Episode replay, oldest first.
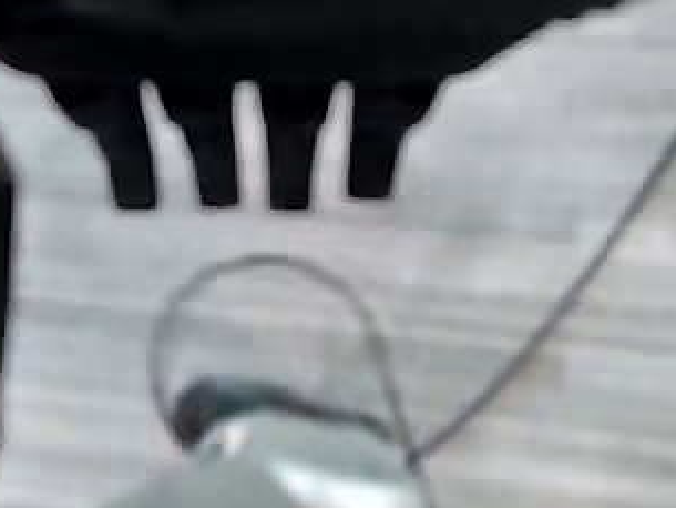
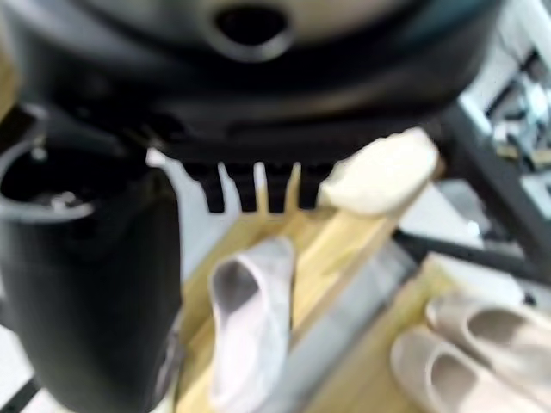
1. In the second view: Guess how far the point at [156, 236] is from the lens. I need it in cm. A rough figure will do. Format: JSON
{"estimate_cm": 8}
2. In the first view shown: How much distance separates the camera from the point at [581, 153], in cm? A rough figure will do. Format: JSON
{"estimate_cm": 50}
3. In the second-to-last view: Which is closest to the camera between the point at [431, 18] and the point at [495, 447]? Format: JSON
{"estimate": "point at [431, 18]"}
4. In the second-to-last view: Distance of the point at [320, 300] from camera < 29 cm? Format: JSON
{"estimate": false}
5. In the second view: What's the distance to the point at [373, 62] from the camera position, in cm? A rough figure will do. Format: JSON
{"estimate_cm": 5}
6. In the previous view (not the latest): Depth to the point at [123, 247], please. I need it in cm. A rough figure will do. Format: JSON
{"estimate_cm": 56}
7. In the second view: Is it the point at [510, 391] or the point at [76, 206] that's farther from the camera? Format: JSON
{"estimate": "point at [510, 391]"}
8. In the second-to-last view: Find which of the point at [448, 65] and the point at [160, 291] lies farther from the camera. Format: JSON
{"estimate": "point at [160, 291]"}
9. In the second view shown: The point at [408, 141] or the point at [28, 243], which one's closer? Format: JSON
{"estimate": "point at [28, 243]"}
